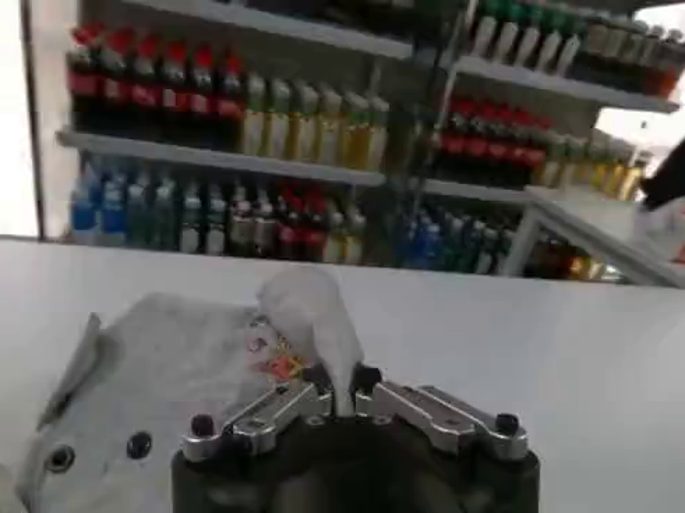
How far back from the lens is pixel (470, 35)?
about 135.0 centimeters
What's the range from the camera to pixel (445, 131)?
about 141.6 centimeters
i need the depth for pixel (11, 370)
about 32.7 centimeters
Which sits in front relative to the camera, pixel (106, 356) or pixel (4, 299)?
pixel (106, 356)
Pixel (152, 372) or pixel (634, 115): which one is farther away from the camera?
pixel (634, 115)
